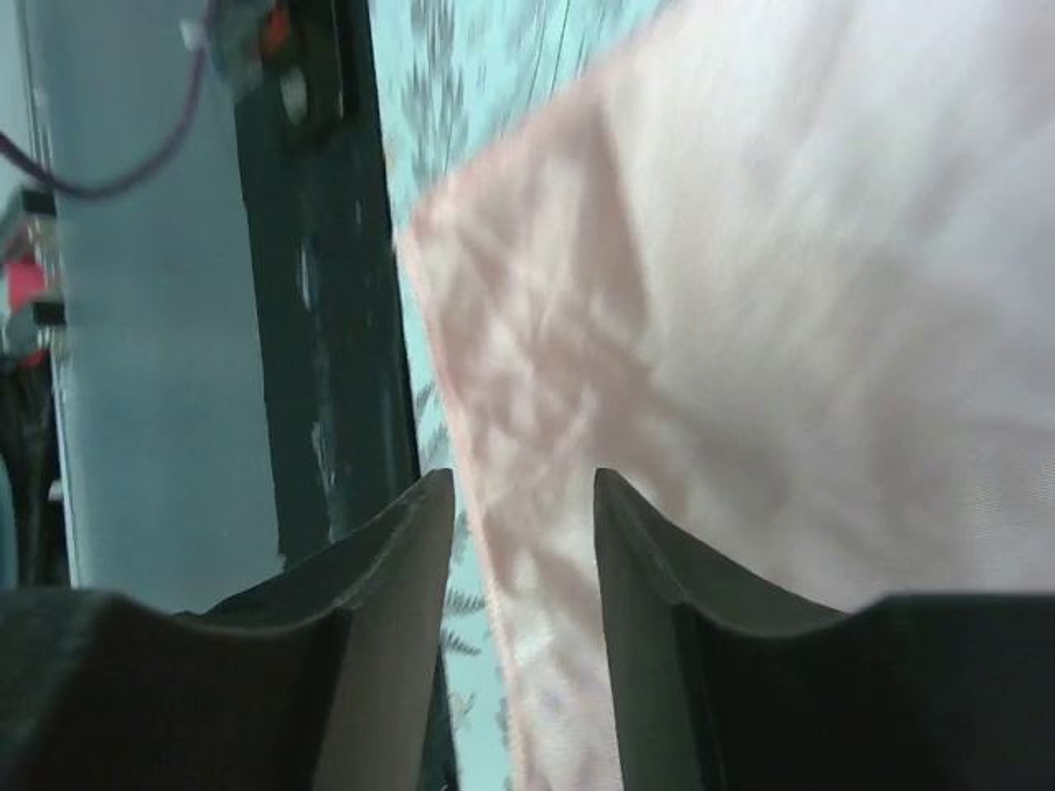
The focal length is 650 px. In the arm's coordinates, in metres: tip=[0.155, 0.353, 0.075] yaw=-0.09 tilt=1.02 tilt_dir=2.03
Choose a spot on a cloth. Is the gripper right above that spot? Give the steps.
Cloth: at (745, 279)
Where the gripper would land: (664, 455)
Gap right in the image: about 0.025 m
Gap up in the image: about 0.052 m
Image right, in the arm's axes = (cos(yaw), sin(yaw)) = (cos(-0.09), sin(-0.09)) = (0.996, -0.090)
Image up, in the arm's axes = (-sin(yaw), cos(yaw)) = (0.090, 0.996)
Move = gap right * image right + gap up * image up = 0.025 * (0.996, -0.090) + 0.052 * (0.090, 0.996) = (0.030, 0.050) m
Goal = tip + move = (0.155, 0.353) + (0.030, 0.050) = (0.185, 0.403) m
Length of the move = sqrt(0.030^2 + 0.050^2) = 0.058 m
Lined up (within 0.02 m)? 0.058 >= 0.02, so no
